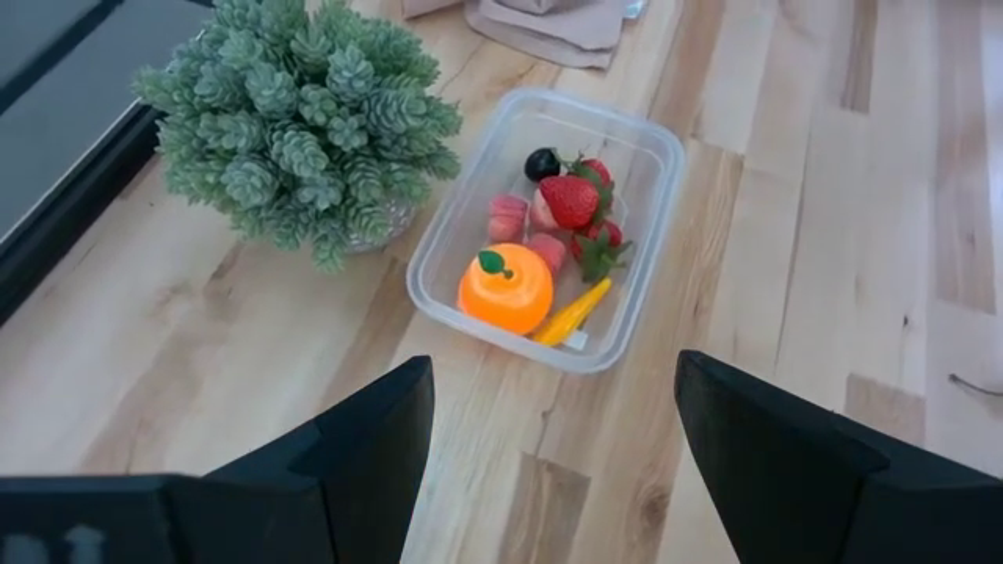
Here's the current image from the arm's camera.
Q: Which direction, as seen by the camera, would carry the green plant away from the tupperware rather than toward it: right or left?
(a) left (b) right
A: (a) left
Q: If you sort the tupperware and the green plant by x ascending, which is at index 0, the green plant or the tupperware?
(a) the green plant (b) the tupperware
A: (a) the green plant
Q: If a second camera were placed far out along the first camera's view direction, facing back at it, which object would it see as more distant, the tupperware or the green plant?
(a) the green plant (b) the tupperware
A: (a) the green plant
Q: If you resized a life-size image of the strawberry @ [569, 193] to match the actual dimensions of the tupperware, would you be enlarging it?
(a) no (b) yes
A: (b) yes
